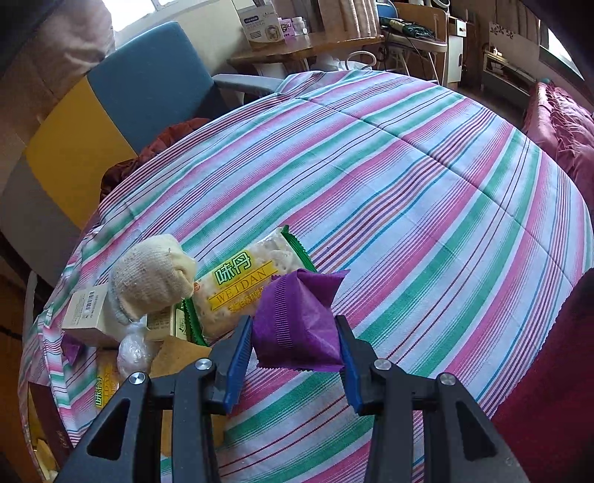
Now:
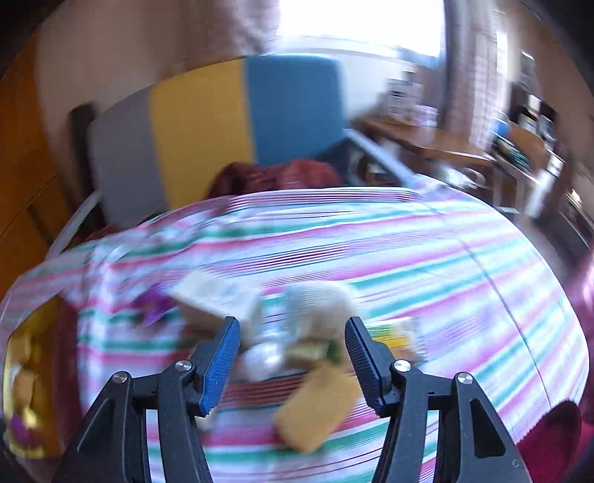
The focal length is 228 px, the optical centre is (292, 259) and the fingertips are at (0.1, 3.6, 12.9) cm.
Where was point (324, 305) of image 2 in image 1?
[133, 273]
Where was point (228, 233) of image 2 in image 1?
[103, 240]
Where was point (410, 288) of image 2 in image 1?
[282, 192]
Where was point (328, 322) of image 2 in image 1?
[147, 290]
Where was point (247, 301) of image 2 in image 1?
[99, 303]
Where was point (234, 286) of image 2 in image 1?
[92, 294]
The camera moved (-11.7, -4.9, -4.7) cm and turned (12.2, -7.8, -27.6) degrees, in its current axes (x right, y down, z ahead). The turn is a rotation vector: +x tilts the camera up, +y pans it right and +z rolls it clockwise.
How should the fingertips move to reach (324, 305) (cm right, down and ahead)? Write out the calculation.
In image 1: (133, 273)
Lens distortion: too large to triangulate
Estimated depth ≈ 18.7 cm
Right of the camera = (x − centre x) × depth ÷ focal length = (324 − 292) × 18.7 ÷ 228 = 2.6 cm
Down from the camera = (y − centre y) × depth ÷ focal length = (305 − 259) × 18.7 ÷ 228 = 3.8 cm
Offset = (right, down, depth) − fingertips = (2.6, 3.8, 18.7) − (0.1, 3.6, 12.9) = (2.5, 0.2, 5.8) cm
If I closed now, would that point be between the fingertips? no
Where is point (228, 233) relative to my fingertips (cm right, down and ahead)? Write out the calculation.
In image 1: (103, 240)
Lens distortion: too large to triangulate
Estimated depth ≈ 35.0 cm
Right of the camera ≈ -10.1 cm
Down from the camera ≈ -4.0 cm
Offset = (right, down, depth) − fingertips = (-10.1, -4.0, 35.0) − (0.1, 3.6, 12.9) = (-10.2, -7.6, 22.1) cm
If I closed now, would that point be between the fingertips? no
